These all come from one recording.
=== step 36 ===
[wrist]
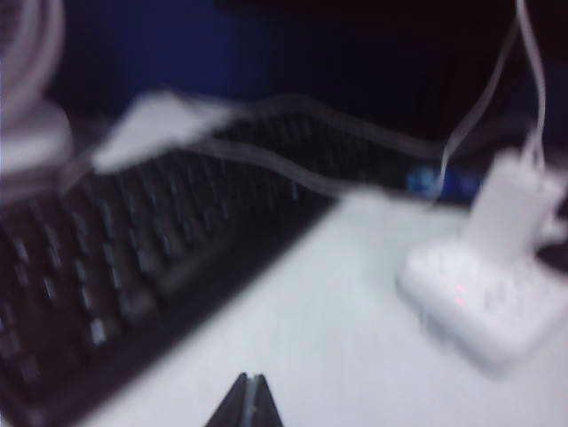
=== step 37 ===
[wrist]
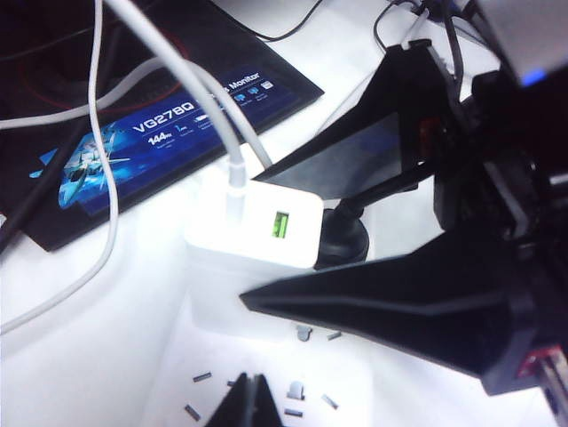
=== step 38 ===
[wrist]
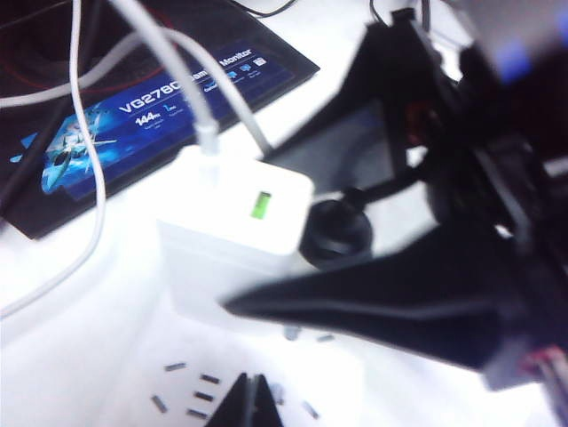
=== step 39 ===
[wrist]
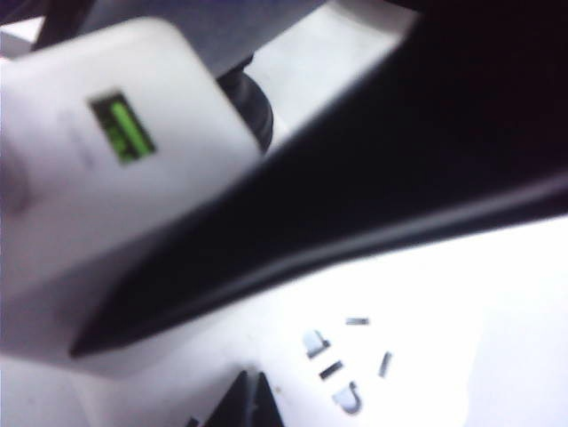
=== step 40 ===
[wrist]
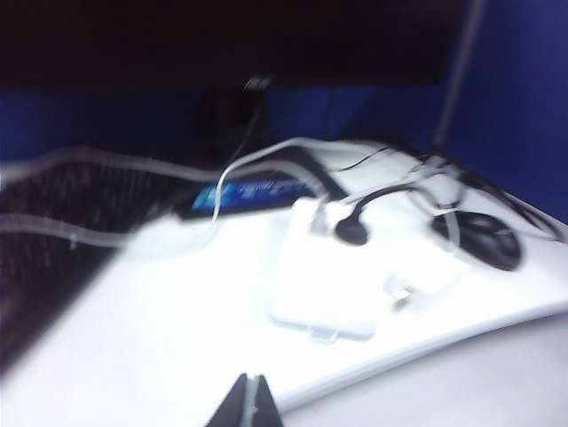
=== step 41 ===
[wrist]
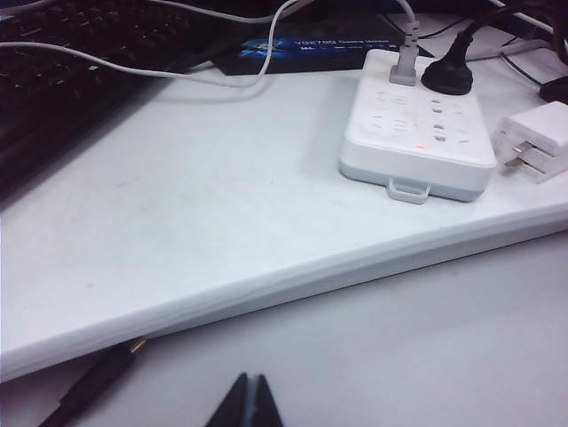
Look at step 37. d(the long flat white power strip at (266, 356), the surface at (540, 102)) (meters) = 0.156
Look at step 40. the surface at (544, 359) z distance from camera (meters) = 0.400
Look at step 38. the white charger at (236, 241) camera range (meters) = 0.117
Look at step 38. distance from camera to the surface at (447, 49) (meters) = 0.369
